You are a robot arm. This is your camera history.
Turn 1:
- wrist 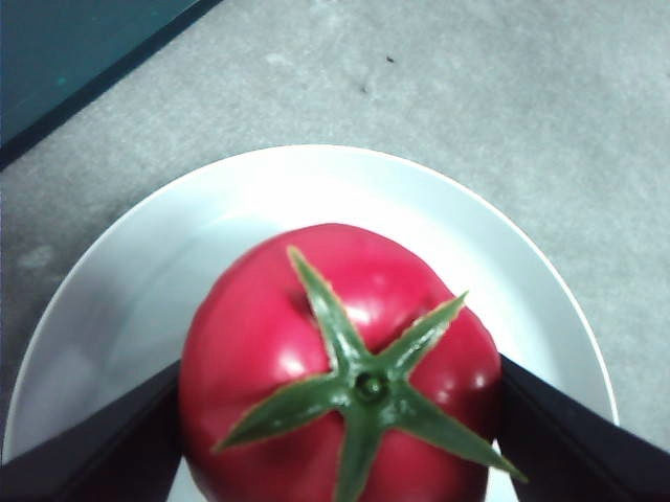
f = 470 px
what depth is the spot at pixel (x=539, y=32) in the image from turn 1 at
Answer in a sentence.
The spot at pixel (x=539, y=32) in the image from turn 1 sits about 10.2 in away.
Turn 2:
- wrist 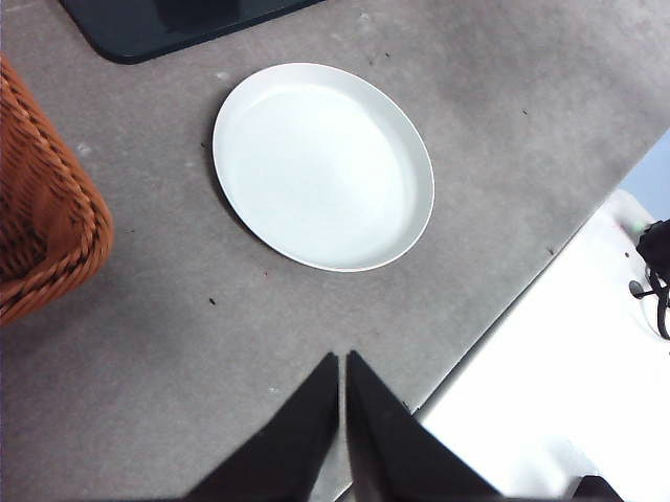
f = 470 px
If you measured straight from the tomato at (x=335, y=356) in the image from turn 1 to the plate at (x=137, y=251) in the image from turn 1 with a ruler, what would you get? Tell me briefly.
Roughly 3.7 in in a straight line.
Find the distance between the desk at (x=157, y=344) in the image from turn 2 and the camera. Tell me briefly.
12.0 in, roughly.
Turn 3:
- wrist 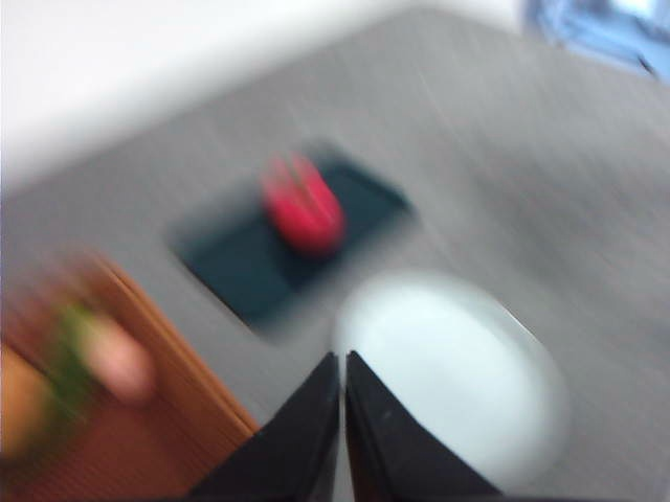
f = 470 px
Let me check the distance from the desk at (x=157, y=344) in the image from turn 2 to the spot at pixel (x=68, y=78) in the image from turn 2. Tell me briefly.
Estimated: 8.0 in.
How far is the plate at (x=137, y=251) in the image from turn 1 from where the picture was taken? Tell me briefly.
About 6.3 in.
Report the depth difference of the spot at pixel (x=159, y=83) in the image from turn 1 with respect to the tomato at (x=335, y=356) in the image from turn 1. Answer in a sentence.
It's 4.0 in farther away.
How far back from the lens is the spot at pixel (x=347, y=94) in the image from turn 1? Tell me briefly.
Roughly 8.6 in from the viewpoint.
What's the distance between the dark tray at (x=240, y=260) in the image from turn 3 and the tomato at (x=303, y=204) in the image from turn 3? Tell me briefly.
Around 3.9 in, point to point.
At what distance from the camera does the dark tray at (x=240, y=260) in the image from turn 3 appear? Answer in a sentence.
I'd estimate 21.3 in.
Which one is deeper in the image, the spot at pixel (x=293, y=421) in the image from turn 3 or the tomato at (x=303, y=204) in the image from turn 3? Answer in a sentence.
The tomato at (x=303, y=204) in the image from turn 3 is deeper.
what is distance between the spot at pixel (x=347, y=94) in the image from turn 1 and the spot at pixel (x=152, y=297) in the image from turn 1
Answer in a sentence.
I'd say 4.9 in.
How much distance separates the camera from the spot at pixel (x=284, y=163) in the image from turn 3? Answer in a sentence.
That's 26.6 in.
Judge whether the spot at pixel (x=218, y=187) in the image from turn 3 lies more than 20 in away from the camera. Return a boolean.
True
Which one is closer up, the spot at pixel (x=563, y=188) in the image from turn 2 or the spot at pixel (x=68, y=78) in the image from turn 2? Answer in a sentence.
That would be the spot at pixel (x=68, y=78) in the image from turn 2.
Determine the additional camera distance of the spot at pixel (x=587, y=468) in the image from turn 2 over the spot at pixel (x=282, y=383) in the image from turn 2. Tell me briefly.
2.6 in.
